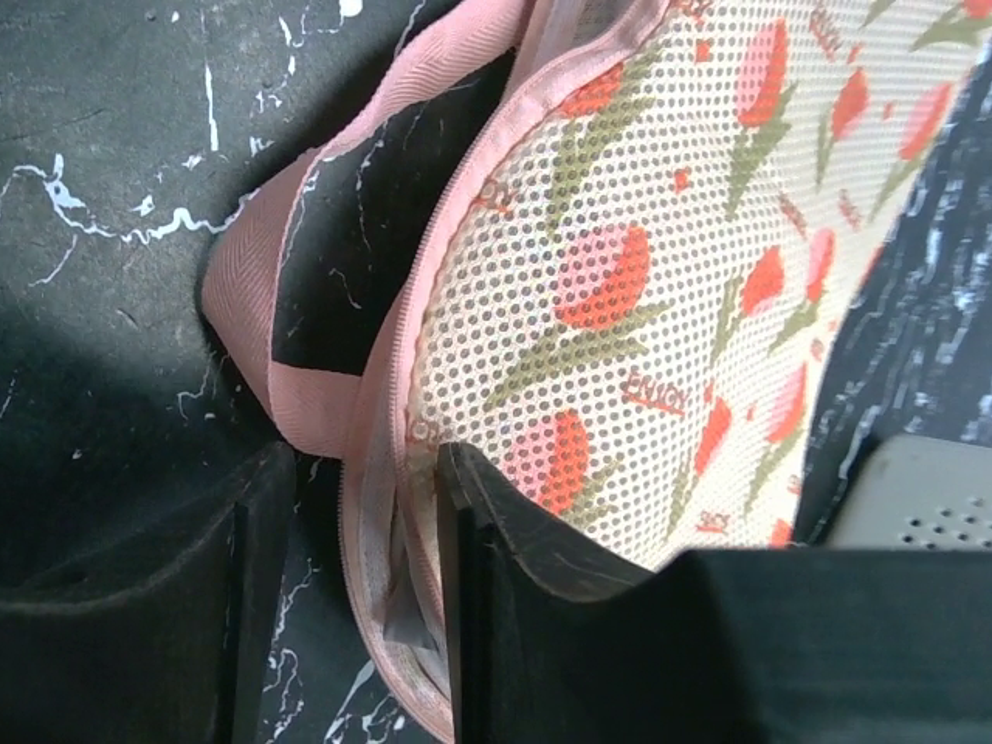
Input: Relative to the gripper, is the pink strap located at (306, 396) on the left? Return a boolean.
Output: True
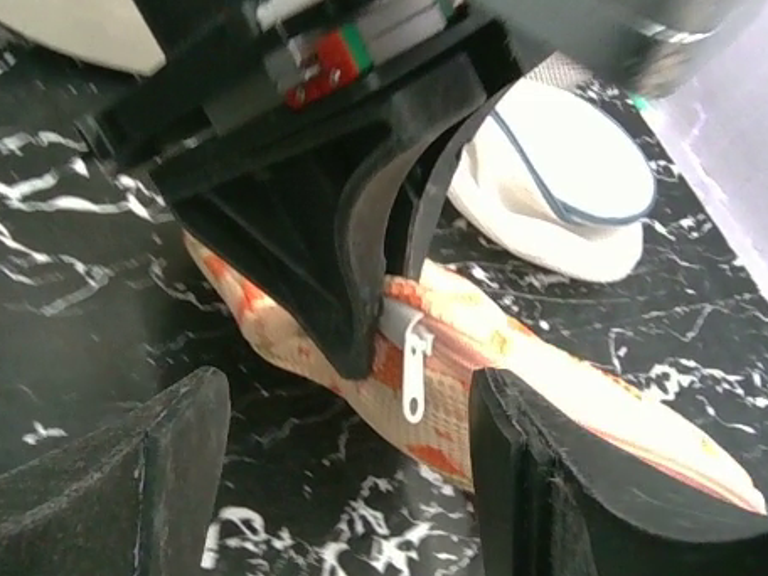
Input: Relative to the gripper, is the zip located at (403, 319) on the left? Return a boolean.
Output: False
